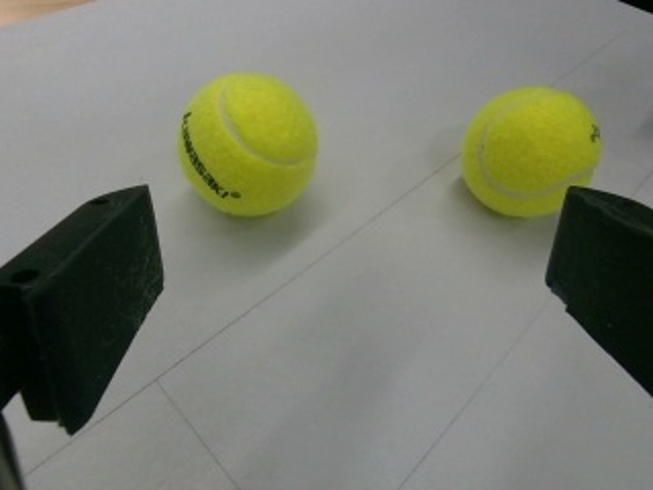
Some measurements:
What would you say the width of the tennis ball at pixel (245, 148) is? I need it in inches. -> approx. 2.4 in
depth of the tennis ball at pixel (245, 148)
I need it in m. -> approx. 0.183 m
